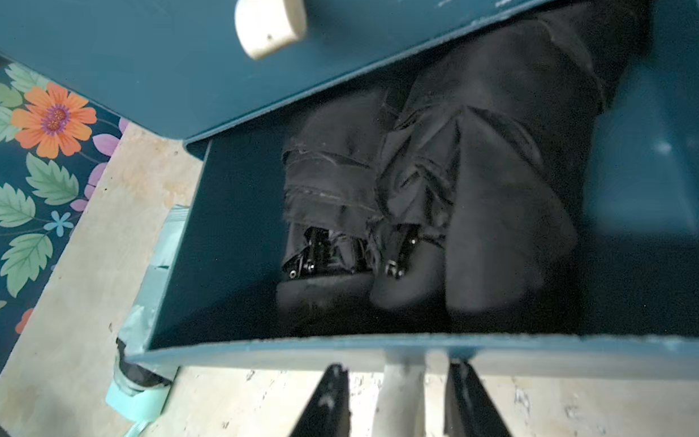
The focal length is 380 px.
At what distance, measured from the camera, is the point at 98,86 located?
0.13 m

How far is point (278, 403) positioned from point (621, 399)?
8.06 inches

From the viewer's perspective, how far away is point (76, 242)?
1.818 ft

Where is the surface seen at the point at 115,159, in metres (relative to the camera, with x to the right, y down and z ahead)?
(-0.337, -0.084, 0.578)

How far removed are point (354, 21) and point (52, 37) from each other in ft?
0.30

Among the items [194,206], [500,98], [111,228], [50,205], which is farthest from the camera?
[50,205]

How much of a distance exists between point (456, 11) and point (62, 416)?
1.640 feet

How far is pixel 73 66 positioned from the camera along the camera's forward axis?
0.413 feet

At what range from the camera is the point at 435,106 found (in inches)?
4.36

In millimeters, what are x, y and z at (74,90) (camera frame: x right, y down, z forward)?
(-95, -43, 138)

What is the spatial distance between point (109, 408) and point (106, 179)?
1.022 feet

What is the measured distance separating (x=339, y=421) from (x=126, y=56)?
11.4cm

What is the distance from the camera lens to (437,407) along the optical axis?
21.6cm

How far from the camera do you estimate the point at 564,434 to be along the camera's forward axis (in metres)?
0.18

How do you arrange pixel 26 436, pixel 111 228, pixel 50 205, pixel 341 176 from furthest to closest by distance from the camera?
1. pixel 50 205
2. pixel 111 228
3. pixel 26 436
4. pixel 341 176

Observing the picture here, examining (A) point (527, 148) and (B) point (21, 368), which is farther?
(B) point (21, 368)

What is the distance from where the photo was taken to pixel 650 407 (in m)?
0.17

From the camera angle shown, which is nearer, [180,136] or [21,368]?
[180,136]

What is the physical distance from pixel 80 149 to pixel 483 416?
70.7cm

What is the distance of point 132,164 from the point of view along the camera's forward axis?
540 mm

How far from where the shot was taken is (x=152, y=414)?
0.33m

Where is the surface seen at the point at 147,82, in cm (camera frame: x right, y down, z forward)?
(-6.7, -4.3, 13.0)

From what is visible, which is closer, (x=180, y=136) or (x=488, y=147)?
(x=488, y=147)
